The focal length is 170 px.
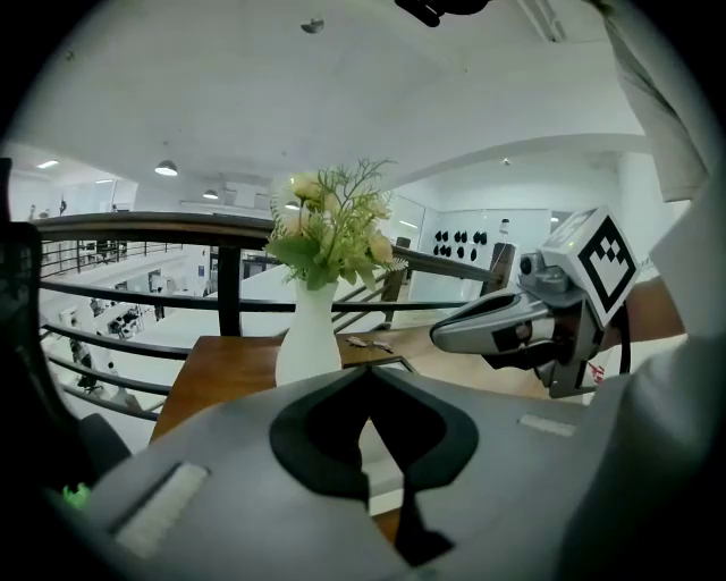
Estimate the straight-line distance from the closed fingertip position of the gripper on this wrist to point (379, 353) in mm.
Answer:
329

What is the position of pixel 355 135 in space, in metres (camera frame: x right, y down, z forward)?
(-0.161, -2.753, 2.486)

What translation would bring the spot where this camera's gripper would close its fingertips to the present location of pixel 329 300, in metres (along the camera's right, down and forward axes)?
(-0.052, -0.038, 0.101)

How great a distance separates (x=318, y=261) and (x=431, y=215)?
4.399m

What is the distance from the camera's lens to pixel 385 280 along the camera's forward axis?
254.8 centimetres

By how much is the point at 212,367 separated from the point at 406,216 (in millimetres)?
4051

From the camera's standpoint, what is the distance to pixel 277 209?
154mm

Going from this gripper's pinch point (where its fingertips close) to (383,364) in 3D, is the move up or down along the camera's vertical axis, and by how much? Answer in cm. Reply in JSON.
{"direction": "down", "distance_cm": 12.1}

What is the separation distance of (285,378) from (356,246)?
0.627 feet

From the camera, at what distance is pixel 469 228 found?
3201 mm

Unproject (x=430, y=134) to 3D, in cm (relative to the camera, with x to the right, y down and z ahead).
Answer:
(79.5, -185.0, 157.3)

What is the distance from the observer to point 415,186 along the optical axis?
11.127 feet

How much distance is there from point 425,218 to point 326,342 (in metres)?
4.267

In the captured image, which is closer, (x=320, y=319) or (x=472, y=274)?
(x=320, y=319)

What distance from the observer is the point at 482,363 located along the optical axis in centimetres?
42.8

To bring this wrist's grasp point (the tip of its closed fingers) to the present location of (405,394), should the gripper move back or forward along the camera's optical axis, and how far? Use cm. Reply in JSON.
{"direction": "back", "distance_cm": 3.7}

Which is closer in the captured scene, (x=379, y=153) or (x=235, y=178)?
(x=379, y=153)

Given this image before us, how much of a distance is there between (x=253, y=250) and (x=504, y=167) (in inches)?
158.22

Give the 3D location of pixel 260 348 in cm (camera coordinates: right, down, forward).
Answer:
(-23.2, 13.7, 33.4)

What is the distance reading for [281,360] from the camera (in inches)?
8.02

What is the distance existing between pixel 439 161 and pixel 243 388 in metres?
2.258

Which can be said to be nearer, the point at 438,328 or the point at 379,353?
the point at 438,328

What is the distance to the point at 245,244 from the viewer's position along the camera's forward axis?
0.372m

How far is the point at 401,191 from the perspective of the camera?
3.299 metres

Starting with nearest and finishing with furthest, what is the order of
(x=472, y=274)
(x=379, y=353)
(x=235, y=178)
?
1. (x=379, y=353)
2. (x=472, y=274)
3. (x=235, y=178)

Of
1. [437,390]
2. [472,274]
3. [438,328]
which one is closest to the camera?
[437,390]

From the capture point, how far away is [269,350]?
1.114ft
